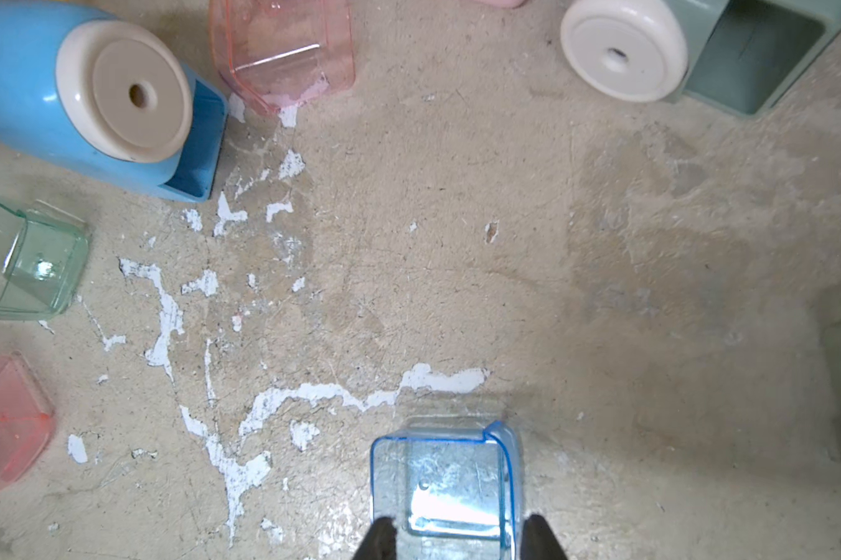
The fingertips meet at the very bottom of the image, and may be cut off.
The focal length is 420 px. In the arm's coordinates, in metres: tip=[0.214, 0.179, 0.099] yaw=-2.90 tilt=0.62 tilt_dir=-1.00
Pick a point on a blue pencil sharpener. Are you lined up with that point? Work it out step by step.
Blue pencil sharpener: pixel (72, 92)
Where the gripper would land, going straight down: (501, 456)
Gap right in the picture ≈ -0.142 m
Gap up in the picture ≈ 0.125 m
Picture right, in the arm's axes = (cos(yaw), sin(yaw)) = (cos(-2.90), sin(-2.90)) = (-0.971, -0.239)
Picture up, in the arm's axes = (-sin(yaw), cos(yaw)) = (0.239, -0.971)
Move = gap right × picture right + gap up × picture up = -0.142 × (-0.971, -0.239) + 0.125 × (0.239, -0.971) = (0.168, -0.087) m
Goal = tip + move = (0.214, 0.179) + (0.168, -0.087) = (0.382, 0.092) m
Length of the move = √(0.168² + (-0.087)²) = 0.189 m
Lined up (within 0.02 m)? 0.189 ≥ 0.02, so no
